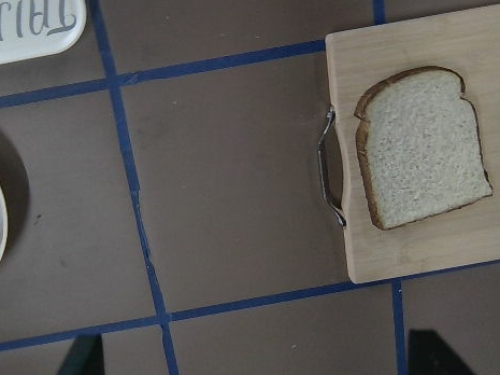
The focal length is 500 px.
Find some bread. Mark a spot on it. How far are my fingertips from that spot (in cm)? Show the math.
Where the fingertips would meet: pixel (251, 342), depth ≈ 16.0 cm
Bread: pixel (417, 134), depth ≈ 43.4 cm
Forward = object depth - fingertip depth = 43.4 - 16.0 = 27.4 cm
Right of the fingertips ≈ 16.4 cm
Down from the fingertips ≈ -8.1 cm
Straight-line distance = √(forward² + right² + down²) = √(27.4² + 16.4² + (-8.1)²) = 32.9 cm
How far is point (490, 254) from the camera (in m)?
0.484
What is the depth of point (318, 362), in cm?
52.7
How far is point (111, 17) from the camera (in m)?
0.422
